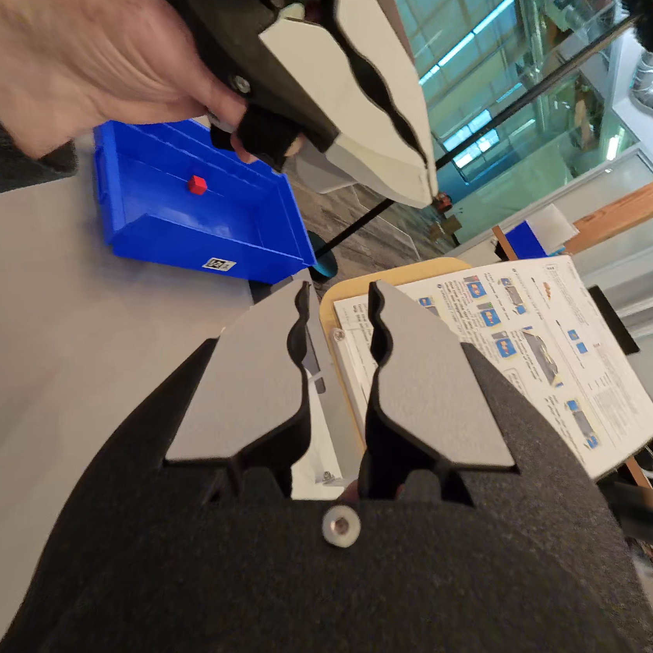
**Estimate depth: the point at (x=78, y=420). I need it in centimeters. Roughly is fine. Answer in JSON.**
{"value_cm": 31}

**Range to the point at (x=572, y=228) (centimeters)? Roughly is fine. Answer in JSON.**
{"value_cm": 124}

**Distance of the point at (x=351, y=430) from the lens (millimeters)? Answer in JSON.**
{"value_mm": 595}

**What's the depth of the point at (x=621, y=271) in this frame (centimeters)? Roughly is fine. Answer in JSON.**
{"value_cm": 287}

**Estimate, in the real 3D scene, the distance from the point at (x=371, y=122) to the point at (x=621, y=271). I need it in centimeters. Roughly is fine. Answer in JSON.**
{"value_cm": 396}

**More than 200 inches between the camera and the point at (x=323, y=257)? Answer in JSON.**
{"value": false}

